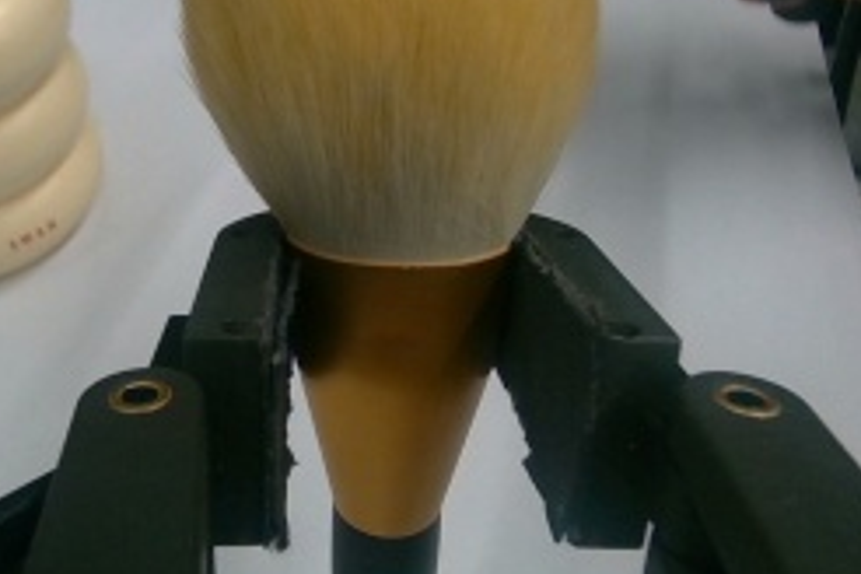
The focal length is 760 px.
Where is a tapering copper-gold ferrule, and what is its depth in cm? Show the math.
Position in the image: (393, 337)
Edges: (309, 395), (477, 395)
Span in pixels = 477 − 309 = 168 px
True span ≈ 2.2 cm
Distance from the camera = focal length × true span ÷ span in pixels = 760 × 2.2 ÷ 168 = 10.0 cm
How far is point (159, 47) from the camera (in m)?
0.371
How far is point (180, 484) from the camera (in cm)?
5.7
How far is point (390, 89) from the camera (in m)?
0.075
